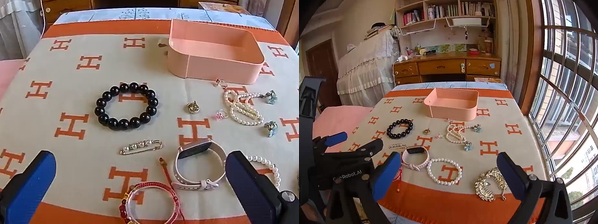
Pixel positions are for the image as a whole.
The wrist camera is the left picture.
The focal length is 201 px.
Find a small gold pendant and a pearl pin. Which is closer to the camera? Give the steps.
Small gold pendant: at (192, 107), depth ≈ 30.2 cm
Pearl pin: at (141, 146), depth ≈ 26.2 cm
Depths: 26.2 < 30.2
Closer: pearl pin
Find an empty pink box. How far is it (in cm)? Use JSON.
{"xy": [215, 64], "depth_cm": 31.2}
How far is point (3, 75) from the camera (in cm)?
59.9
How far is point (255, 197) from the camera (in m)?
0.070
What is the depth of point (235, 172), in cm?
9.2
